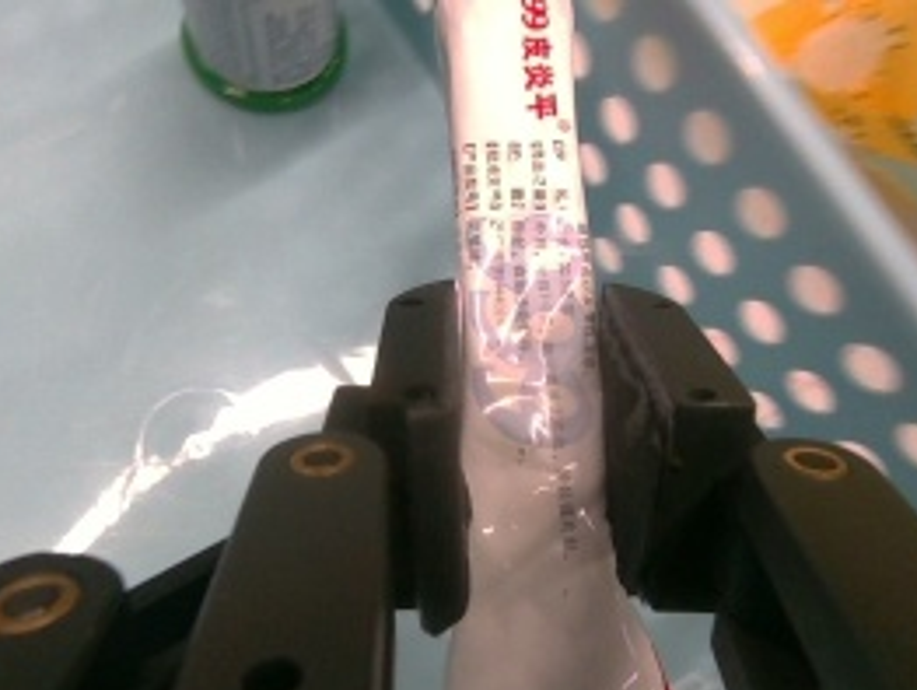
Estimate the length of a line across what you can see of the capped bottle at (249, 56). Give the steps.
True span ≈ 3.7 cm
Endpoints: (187, 56), (344, 56)
Span in the image = 344 - 187 = 157 px
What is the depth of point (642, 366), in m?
0.087
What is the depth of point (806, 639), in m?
0.063
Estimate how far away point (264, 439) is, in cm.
17.2
